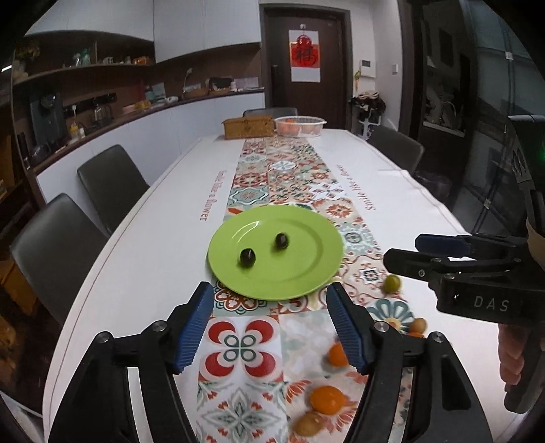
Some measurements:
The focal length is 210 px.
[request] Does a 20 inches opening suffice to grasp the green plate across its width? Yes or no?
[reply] Yes
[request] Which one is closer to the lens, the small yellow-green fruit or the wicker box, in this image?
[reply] That's the small yellow-green fruit.
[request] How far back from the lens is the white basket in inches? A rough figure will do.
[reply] Close to 37 inches.
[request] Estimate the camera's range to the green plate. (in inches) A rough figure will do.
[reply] Somewhere near 12 inches.
